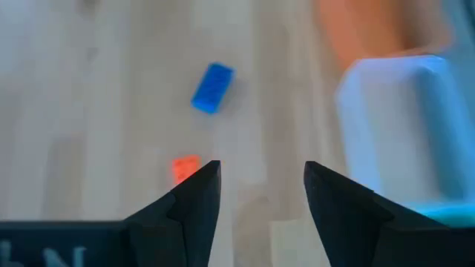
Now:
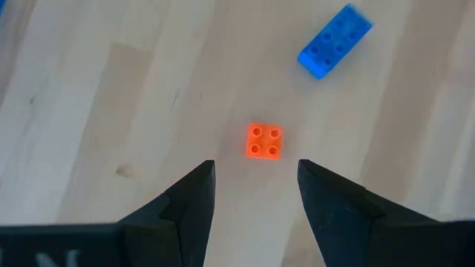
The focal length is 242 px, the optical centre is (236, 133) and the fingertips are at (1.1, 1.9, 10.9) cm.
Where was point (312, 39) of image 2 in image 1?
[197, 90]
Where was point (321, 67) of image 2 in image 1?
[210, 105]
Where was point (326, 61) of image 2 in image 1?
[212, 101]
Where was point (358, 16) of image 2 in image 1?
[222, 68]
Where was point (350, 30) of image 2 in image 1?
[220, 77]
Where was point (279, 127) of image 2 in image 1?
[195, 156]
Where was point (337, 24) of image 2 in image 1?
[210, 77]
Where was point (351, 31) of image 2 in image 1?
[221, 78]
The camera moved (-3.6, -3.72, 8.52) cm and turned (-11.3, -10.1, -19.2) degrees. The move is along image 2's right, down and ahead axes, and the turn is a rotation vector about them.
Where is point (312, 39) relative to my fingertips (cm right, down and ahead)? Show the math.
Same point in image 1: (197, 90)
Lens distortion: small
With the camera's turn undone = (197, 90) rotated by (11.3, 10.1, 19.2) degrees = (264, 36)
Parallax in x = 264 - 312 = -48 px
Pixels from centre = 264 - 236 = 28 px
Depth = (focal length * move right - pixels from centre * move ahead) / parallax = (242 * (-3.6) - 28 * 8.52) / (-48) = (-871.2 - 238.56) / (-48) = -1109.76 / (-48) = 23.1 cm
Right of the camera = (x - centre x) * depth / focal length = (312 - 236) * 23.1 / 242 = 7.3 cm
Down from the camera = (y - centre y) * depth / focal length = (39 - 133) * 23.1 / 242 = -9.0 cm
From the fingertips = (right, down, depth) - fingertips = (7.3, -9.0, 23.1) - (1.1, 1.9, 10.9) = (6.2, -10.9, 12.2) cm
Between the fingers? no
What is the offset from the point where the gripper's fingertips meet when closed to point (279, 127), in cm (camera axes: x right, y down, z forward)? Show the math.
Same point in image 1: (195, 156)
Lens distortion: small
With the camera's turn undone = (195, 156) rotated by (11.3, 10.1, 19.2) degrees = (240, 101)
Parallax in x = 240 - 279 = -39 px
Pixels from centre = 240 - 236 = 4 px
Depth = (focal length * move right - pixels from centre * move ahead) / parallax = (242 * (-3.6) - 4 * 8.52) / (-39) = (-871.2 - 34.08) / (-39) = -905.28 / (-39) = 23.2 cm
Right of the camera = (x - centre x) * depth / focal length = (279 - 236) * 23.2 / 242 = 4.1 cm
Down from the camera = (y - centre y) * depth / focal length = (127 - 133) * 23.2 / 242 = -0.6 cm
From the fingertips = (right, down, depth) - fingertips = (4.1, -0.6, 23.2) - (1.1, 1.9, 10.9) = (3.0, -2.5, 12.3) cm
Between the fingers? no
